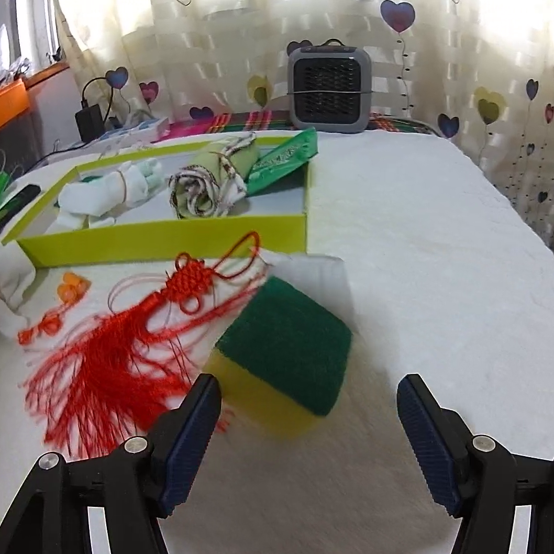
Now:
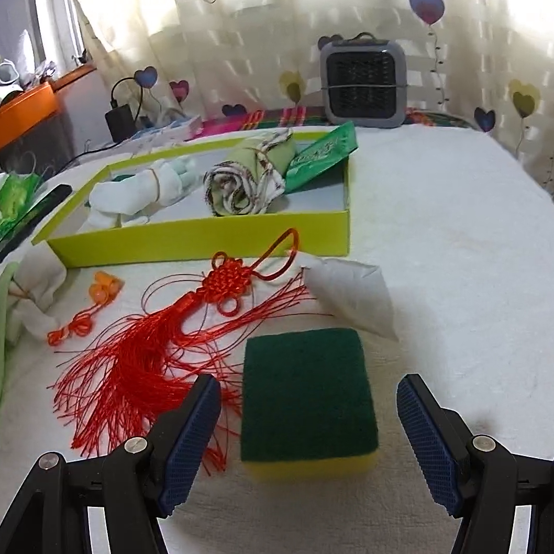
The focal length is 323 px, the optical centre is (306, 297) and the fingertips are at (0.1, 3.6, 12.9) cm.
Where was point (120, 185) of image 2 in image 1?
[88, 186]
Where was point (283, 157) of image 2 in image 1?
[245, 162]
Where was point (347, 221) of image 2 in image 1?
[306, 224]
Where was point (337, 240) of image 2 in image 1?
[295, 242]
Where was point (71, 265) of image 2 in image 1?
[40, 265]
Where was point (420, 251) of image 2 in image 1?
[377, 253]
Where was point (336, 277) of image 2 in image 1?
[300, 275]
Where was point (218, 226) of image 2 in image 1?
[181, 228]
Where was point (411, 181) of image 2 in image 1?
[370, 186]
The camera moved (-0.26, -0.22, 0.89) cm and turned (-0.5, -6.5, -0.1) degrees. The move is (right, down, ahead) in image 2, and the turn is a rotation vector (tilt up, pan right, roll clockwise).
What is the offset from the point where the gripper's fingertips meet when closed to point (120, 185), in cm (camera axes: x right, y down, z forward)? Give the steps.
Match in image 1: (88, 186)
Lens distortion: too large to triangulate
Estimated depth: about 22.5 cm
Right of the camera: about -15.6 cm
Down from the camera: about -9.4 cm
Offset = (right, down, depth) - fingertips = (-15.6, -9.4, 22.5) - (0.1, 3.6, 12.9) = (-15.7, -13.0, 9.6) cm
Would the fingertips close on that exact spot? no
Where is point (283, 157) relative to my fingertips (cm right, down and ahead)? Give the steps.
Match in image 1: (245, 162)
Lens distortion: too large to triangulate
Estimated depth: about 25.4 cm
Right of the camera: about -2.0 cm
Down from the camera: about -11.8 cm
Offset = (right, down, depth) - fingertips = (-2.0, -11.8, 25.4) - (0.1, 3.6, 12.9) = (-2.1, -15.4, 12.5) cm
Would the fingertips close on that exact spot? no
